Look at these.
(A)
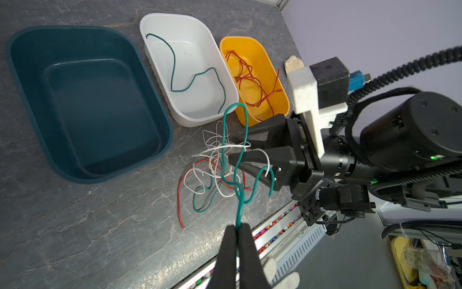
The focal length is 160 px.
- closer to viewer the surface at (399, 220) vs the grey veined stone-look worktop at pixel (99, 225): grey veined stone-look worktop at pixel (99, 225)
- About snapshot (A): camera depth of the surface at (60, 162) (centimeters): 22.7
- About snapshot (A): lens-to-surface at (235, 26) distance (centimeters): 56.4
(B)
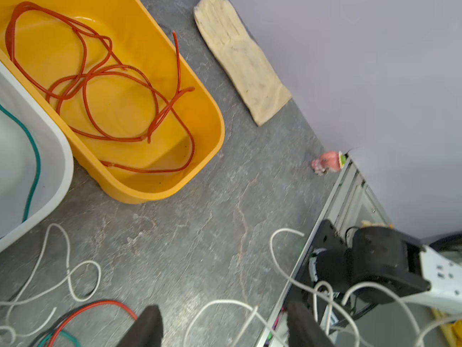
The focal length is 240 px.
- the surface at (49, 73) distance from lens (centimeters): 25.6
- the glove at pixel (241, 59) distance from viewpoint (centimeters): 46.5
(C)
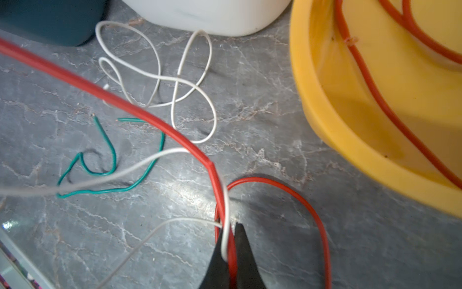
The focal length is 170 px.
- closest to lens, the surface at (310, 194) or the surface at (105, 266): surface at (310, 194)
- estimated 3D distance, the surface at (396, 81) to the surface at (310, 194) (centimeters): 8.0
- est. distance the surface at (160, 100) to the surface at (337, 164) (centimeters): 14.4
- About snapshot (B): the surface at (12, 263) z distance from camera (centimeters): 19.3
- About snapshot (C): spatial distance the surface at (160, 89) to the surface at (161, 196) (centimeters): 8.7
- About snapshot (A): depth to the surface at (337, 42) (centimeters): 64.2
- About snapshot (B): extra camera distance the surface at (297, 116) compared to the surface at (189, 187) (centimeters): 22.1
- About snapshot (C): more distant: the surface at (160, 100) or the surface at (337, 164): surface at (160, 100)
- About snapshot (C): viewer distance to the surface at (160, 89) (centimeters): 14.6
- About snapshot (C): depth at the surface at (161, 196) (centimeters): 14.1
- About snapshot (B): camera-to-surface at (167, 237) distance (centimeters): 28.0
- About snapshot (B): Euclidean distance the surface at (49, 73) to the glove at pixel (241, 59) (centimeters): 31.6
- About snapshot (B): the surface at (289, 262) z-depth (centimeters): 38.6
